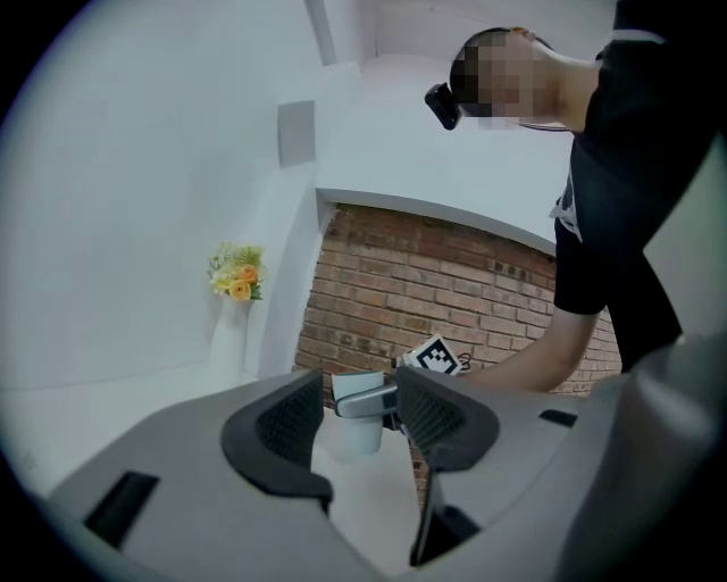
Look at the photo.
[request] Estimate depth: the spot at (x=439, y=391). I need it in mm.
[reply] Maybe 63 millimetres.
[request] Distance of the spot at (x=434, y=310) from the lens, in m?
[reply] Close to 0.598 metres.
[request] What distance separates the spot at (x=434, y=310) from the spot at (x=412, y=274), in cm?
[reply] That's roughly 15.6 centimetres.
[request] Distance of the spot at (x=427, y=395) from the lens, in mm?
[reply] Depth: 68 millimetres.
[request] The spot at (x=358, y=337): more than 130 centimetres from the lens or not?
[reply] no
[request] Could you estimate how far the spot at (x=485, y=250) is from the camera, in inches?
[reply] The camera is 23.8 inches from the spot at (x=485, y=250).
